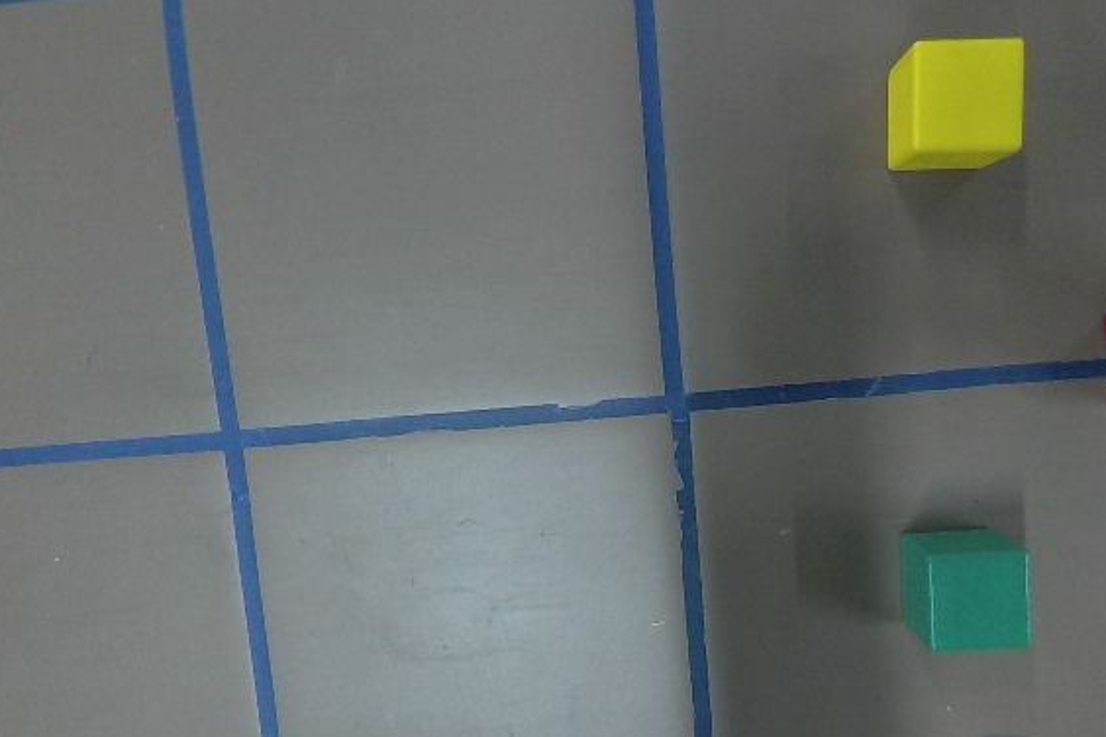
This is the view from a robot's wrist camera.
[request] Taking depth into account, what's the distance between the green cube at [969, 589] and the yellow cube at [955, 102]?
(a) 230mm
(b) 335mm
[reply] (a) 230mm
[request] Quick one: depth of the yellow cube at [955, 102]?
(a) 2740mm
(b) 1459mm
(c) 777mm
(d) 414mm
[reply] (d) 414mm
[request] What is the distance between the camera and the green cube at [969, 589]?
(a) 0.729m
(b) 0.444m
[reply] (b) 0.444m
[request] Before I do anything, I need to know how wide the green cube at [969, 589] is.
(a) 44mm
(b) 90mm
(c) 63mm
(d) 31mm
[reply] (c) 63mm
